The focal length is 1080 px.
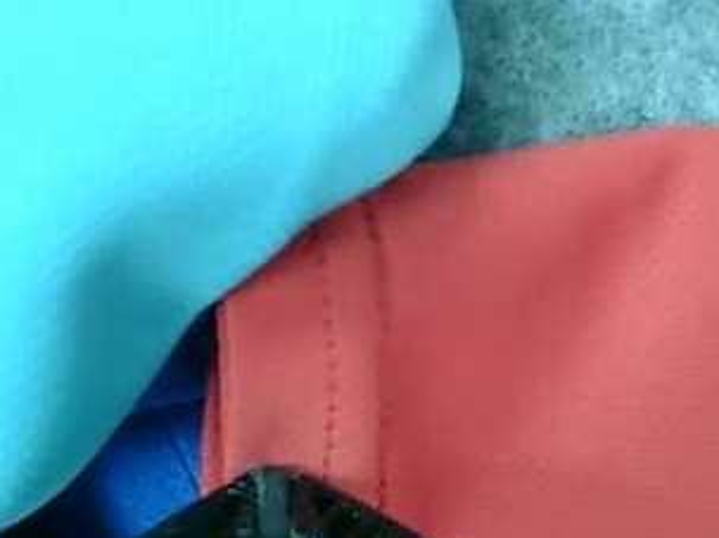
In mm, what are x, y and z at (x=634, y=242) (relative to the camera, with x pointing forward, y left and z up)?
(129, -33, 3)

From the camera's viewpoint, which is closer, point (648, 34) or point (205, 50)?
point (205, 50)

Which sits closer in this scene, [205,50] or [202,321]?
[205,50]

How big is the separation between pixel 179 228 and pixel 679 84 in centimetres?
7.6

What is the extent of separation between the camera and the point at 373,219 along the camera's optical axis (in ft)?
0.418

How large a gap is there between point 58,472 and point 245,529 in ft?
0.076

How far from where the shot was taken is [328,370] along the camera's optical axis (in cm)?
12.5

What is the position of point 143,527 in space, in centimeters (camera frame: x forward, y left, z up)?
(13.1, 2.7, -3.2)

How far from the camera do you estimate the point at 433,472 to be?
0.129m

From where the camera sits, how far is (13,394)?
9.2cm

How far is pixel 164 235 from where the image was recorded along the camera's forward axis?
9.5cm

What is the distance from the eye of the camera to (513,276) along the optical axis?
0.422ft

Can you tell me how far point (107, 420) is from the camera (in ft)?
0.340

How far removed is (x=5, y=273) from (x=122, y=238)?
0.010 m

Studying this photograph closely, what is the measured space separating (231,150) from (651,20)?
0.237ft

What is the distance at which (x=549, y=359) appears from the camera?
12.9 centimetres

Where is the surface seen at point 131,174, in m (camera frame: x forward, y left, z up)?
(0.090, 0.019, 0.008)

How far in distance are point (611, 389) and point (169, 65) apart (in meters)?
0.068

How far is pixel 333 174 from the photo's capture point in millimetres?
101

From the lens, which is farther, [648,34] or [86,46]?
[648,34]

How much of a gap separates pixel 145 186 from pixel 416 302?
46 mm
